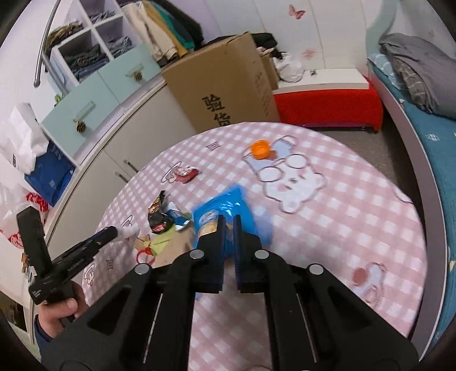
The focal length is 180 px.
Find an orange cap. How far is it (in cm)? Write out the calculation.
Location: (260, 148)
Edge pixels: (252, 152), (270, 147)
Size in the image = sqrt((270 - 252)**2 + (152 - 147)**2) = 19 px
True size ~ 2.7 cm
Distance = focal length * true size / size in the image = 180 * 2.7 / 19 = 25.6 cm
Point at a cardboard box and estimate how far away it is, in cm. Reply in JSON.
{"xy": [271, 72], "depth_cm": 98.5}
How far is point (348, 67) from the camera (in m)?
0.93
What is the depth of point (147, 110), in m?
0.78
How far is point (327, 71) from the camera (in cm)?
99.3
